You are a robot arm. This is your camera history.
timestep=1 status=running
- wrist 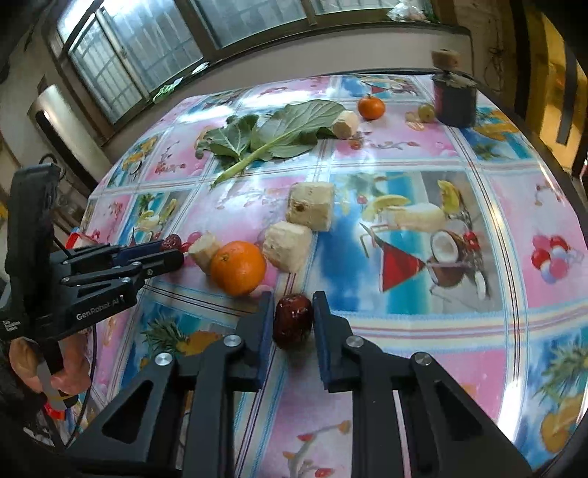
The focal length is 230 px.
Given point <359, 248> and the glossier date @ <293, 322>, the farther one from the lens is point <359, 248>.
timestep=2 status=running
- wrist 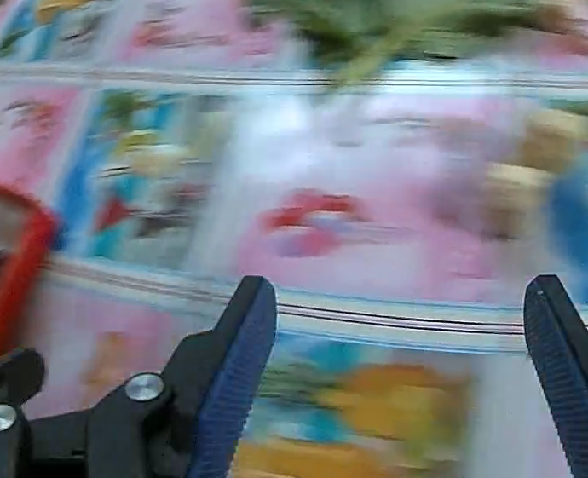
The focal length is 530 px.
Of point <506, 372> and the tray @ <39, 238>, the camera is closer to point <506, 372>.
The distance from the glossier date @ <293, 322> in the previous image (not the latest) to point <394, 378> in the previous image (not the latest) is 0.054m.
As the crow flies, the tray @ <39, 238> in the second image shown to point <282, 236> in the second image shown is 0.147m.
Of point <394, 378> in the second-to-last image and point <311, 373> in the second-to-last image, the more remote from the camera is point <311, 373> in the second-to-last image.
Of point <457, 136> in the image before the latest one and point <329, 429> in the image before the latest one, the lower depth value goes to point <329, 429> in the image before the latest one.
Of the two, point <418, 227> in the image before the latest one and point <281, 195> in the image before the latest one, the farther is point <281, 195> in the image before the latest one.
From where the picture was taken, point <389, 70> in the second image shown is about 0.288m away.
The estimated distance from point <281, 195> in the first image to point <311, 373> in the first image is 0.142m.
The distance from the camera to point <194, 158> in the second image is 0.298m.
